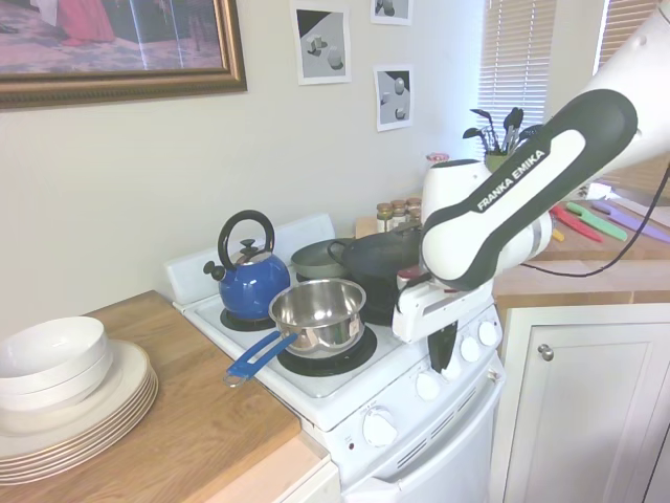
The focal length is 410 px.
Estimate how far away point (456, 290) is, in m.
0.609
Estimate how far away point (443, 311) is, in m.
0.624
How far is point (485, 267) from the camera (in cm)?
43.8
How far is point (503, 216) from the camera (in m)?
0.407
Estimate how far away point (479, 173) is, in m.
0.531
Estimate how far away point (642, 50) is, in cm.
33.1
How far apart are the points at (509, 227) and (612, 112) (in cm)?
12.7
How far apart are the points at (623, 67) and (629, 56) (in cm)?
1.1
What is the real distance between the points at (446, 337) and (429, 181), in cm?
26.1
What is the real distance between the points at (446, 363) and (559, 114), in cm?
44.8
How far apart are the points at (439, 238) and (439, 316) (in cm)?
20.4
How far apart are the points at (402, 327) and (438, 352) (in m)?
0.118
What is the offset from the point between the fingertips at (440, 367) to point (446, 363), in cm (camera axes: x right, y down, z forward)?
0.7, -1.1, -1.3
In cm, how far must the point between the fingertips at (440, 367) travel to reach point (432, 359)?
2.0
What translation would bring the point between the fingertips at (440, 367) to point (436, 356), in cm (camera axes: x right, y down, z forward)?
-1.1, -2.2, -1.7
